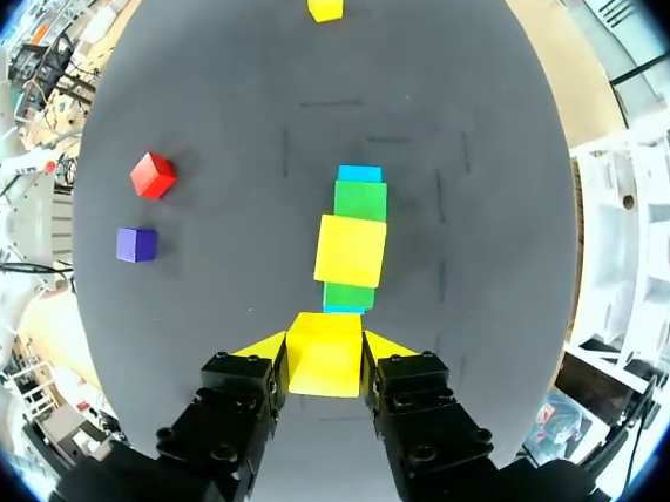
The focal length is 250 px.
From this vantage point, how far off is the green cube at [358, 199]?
13.9 cm

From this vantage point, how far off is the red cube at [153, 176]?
16.7 cm

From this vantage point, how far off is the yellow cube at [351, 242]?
11.0 cm

